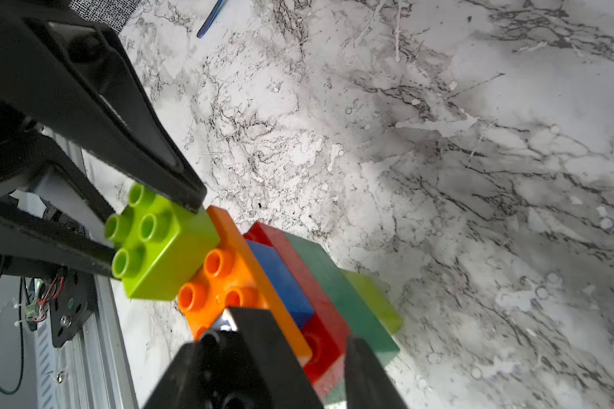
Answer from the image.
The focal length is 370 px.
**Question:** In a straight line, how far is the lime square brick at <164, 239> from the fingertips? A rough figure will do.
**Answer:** 0.05 m

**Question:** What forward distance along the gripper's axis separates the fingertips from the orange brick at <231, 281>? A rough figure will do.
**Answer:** 0.04 m

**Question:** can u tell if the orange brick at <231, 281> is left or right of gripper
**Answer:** Left

